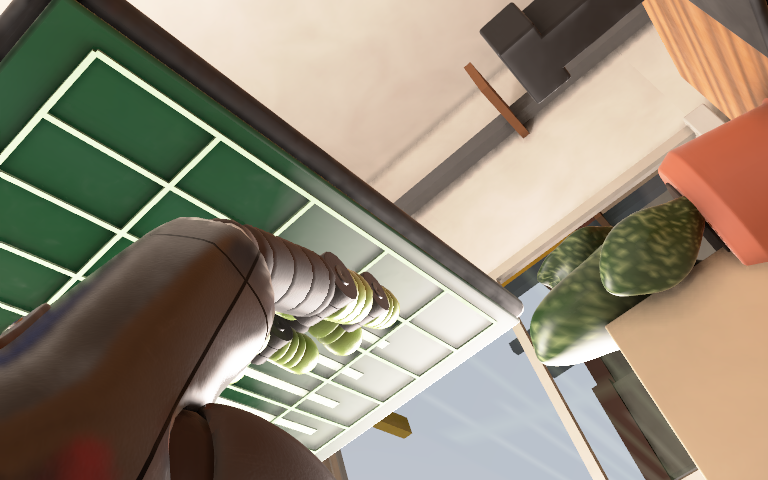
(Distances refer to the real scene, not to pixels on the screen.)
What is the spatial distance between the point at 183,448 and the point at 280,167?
667 mm

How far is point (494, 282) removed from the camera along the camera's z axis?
3.461 feet

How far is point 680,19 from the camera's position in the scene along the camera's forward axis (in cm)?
100.9

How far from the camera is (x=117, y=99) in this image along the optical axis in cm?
63.4

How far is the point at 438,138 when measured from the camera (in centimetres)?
368.0

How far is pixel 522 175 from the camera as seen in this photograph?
10.447ft

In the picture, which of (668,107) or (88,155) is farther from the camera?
(668,107)

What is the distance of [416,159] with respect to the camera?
3.72 m

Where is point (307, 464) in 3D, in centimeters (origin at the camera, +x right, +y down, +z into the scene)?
(-1.2, 3.5, 10.3)

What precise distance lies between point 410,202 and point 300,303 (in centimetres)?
329.5

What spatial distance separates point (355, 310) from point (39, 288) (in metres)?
0.69

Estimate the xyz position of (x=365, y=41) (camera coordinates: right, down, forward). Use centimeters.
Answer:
(-9.1, -98.0, 325.4)

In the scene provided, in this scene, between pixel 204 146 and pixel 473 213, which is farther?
pixel 473 213

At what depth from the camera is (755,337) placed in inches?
31.67

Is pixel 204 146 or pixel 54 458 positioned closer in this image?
pixel 54 458

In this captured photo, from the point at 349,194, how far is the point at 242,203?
134 mm

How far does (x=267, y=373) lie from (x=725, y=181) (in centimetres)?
69.3

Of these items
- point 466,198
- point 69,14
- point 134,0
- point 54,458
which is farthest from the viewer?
point 466,198

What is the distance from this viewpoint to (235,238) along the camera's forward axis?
13.4 cm

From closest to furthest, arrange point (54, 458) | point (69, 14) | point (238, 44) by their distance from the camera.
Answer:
point (54, 458)
point (69, 14)
point (238, 44)

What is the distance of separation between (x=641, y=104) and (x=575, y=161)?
37.2 centimetres

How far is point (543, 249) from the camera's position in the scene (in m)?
2.97

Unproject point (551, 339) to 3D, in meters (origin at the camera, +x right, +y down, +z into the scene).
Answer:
(0.243, 0.144, 0.956)
